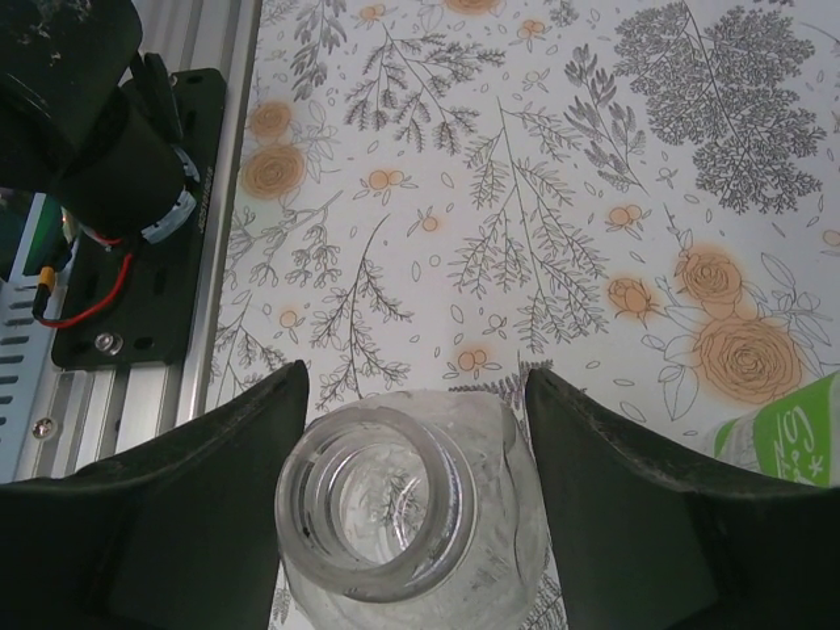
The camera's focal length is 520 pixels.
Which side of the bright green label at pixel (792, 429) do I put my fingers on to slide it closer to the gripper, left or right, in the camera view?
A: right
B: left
A
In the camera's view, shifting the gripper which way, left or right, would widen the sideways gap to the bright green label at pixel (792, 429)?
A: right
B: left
B
